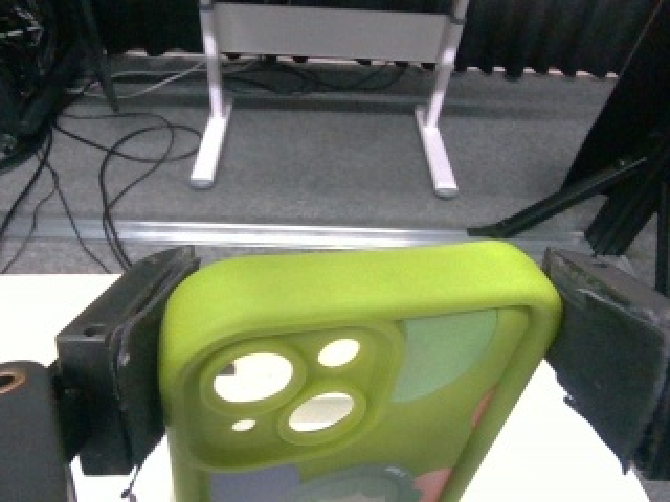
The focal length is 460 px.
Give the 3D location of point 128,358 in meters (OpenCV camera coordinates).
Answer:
(-0.031, 0.016, 0.068)

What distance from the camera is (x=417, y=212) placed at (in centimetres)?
138.6

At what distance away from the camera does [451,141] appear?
164.8cm

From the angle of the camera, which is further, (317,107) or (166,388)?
(317,107)

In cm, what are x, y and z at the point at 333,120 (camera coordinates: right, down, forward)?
(-0.6, -48.0, 166.8)

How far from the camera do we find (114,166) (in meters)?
1.391

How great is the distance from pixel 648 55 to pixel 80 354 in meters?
1.201

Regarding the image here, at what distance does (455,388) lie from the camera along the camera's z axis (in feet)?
0.306

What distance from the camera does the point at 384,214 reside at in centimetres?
136.9

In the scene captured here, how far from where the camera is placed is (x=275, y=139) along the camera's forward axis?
5.127ft

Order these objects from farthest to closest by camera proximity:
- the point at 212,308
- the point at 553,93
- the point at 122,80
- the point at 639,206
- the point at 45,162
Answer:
the point at 553,93 > the point at 122,80 > the point at 45,162 > the point at 639,206 > the point at 212,308

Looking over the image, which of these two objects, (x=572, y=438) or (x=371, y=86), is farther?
(x=371, y=86)

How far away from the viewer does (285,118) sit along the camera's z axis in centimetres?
164.7

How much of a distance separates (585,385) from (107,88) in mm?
1623

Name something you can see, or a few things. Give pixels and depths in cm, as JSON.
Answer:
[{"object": "dark tripod leg", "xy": [555, 197], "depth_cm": 122.2}, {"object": "lime-green phone case", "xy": [369, 346], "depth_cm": 8.0}]

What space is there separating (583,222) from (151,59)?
170.4 centimetres

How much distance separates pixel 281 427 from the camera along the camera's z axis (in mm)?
86

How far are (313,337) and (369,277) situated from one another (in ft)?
0.046
